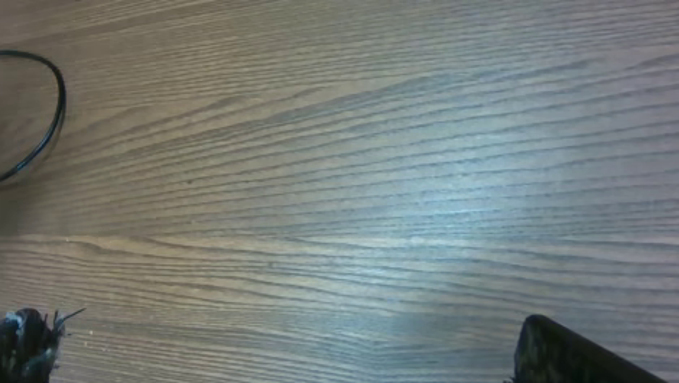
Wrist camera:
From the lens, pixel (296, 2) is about 0.39 metres away.
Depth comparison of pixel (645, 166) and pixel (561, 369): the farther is pixel (645, 166).
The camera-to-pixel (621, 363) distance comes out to 0.08 metres.
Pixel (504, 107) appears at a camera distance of 0.34 metres.
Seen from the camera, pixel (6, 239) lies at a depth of 0.43 metres.
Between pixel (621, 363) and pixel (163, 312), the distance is 0.37 metres.
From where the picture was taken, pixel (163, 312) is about 0.38 metres away.
